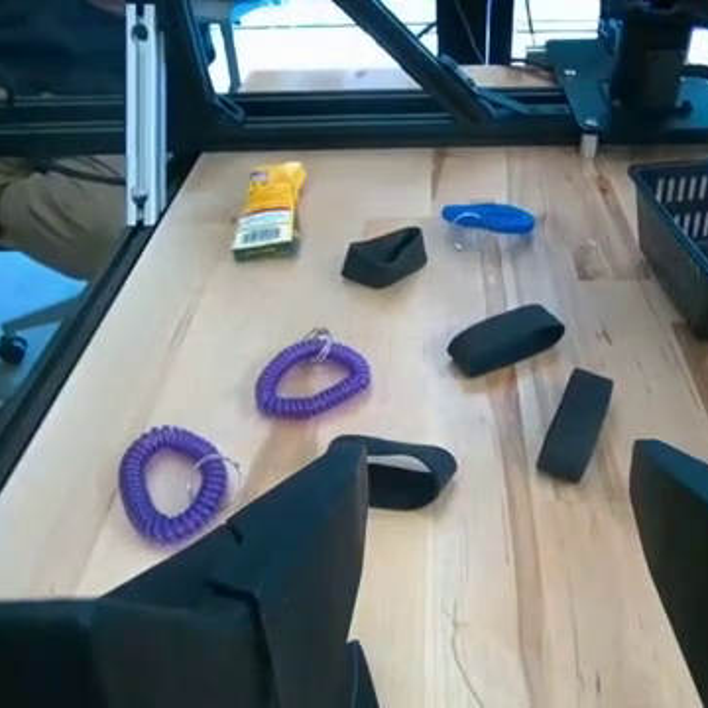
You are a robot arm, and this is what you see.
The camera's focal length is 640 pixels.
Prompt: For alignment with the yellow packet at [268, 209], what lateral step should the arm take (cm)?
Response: About 13.0 centimetres to the left.

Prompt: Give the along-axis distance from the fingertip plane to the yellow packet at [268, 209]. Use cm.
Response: 32.4 centimetres more.

